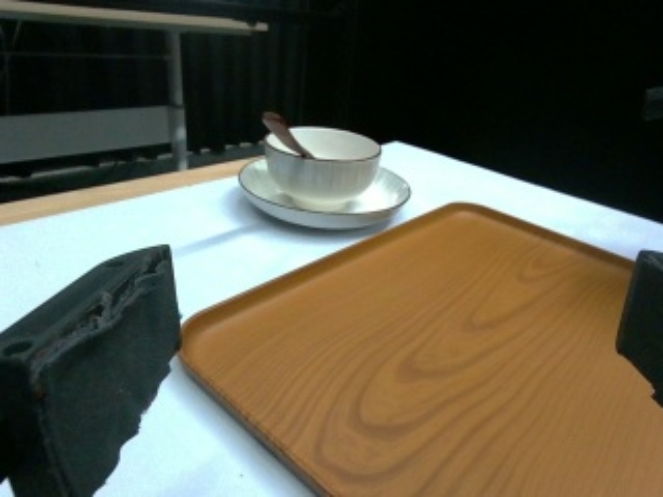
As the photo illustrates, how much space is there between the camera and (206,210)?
1.501ft

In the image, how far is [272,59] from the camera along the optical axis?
8.443ft

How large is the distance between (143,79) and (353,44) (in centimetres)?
100.7

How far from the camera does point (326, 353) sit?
11.00 inches

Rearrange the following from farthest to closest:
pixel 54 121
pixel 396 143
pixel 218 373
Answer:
pixel 54 121 > pixel 396 143 > pixel 218 373

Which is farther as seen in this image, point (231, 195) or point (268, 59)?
point (268, 59)

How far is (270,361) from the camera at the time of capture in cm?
26.9

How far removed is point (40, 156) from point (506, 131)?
1.606 metres

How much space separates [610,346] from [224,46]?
8.090 ft

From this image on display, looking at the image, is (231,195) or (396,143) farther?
(396,143)

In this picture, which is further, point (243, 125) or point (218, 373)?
point (243, 125)

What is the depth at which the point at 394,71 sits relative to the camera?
155.9 cm

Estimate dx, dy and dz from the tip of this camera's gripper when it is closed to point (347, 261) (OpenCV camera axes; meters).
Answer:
(-0.003, 0.005, 0.268)

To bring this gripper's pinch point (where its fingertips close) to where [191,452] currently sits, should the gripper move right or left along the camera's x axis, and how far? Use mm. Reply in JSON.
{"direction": "left", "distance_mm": 81}

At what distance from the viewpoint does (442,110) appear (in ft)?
4.552

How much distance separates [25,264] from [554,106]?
1.111 metres

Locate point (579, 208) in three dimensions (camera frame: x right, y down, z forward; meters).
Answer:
(0.329, -0.054, 0.577)

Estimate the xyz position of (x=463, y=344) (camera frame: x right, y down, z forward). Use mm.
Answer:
(89, 65, 298)

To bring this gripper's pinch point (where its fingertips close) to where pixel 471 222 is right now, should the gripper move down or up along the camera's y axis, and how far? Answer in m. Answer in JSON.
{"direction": "up", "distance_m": 0.035}

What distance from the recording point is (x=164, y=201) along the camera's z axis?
18.43 inches

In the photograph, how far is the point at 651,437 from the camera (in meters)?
0.239

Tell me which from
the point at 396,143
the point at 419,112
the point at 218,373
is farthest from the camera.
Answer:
the point at 419,112

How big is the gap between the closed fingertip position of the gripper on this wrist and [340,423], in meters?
0.146

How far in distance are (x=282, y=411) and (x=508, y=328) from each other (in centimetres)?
17.8

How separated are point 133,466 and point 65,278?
18.0 cm

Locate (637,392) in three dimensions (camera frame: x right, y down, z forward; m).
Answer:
(0.192, 0.090, 0.270)

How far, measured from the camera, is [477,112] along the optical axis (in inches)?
49.89
